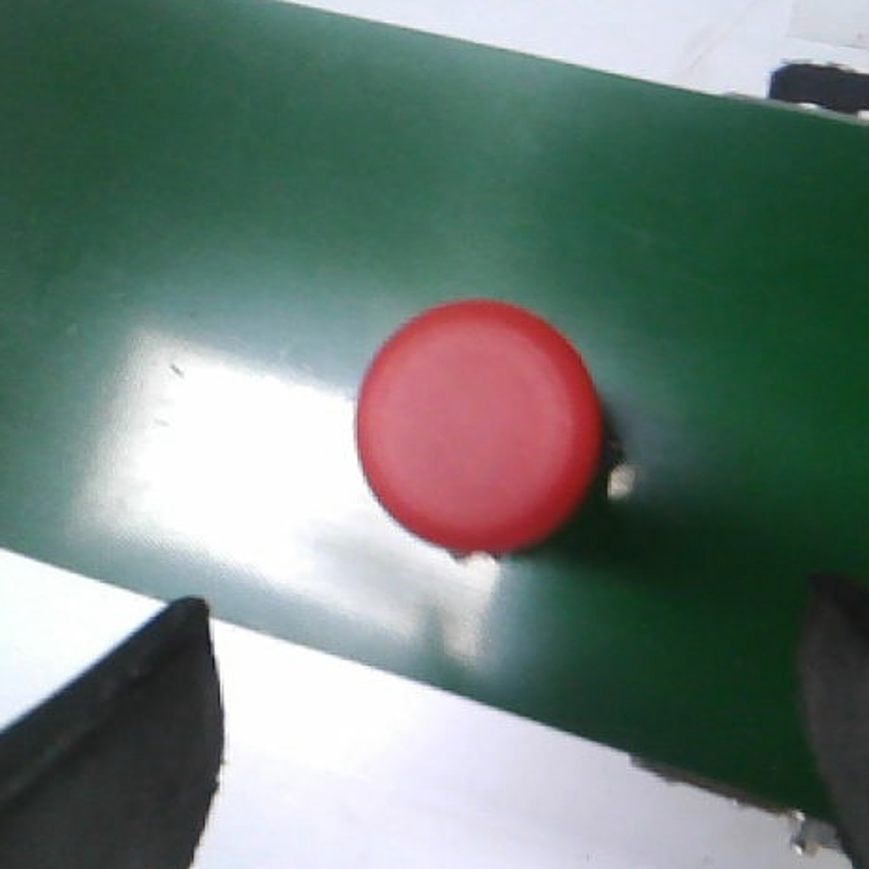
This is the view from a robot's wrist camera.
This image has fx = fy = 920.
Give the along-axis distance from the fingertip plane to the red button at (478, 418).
2.1 cm
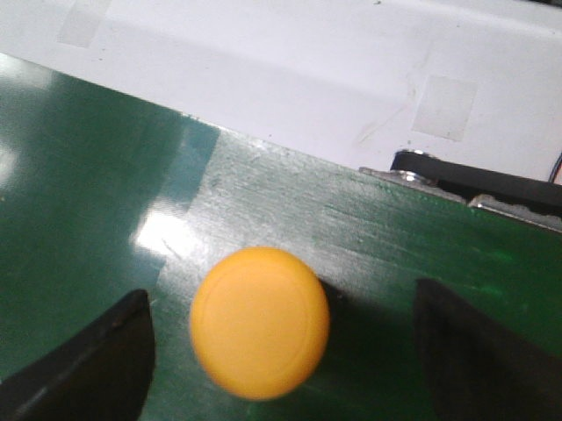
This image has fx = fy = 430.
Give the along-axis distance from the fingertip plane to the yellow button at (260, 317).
0.5 cm
